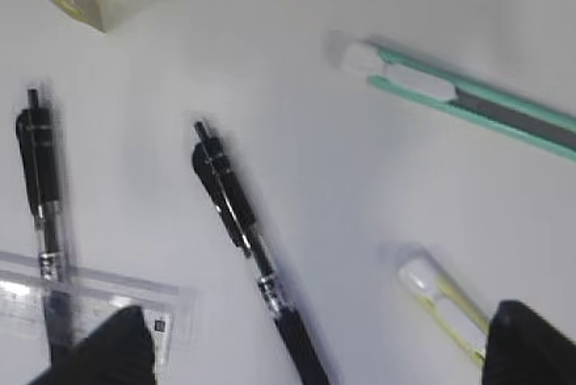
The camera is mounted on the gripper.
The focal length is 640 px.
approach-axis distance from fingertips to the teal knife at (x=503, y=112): 154mm
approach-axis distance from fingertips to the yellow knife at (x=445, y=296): 128mm
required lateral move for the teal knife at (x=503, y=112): Right
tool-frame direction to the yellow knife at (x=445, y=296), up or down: Down
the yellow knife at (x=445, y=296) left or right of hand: Right
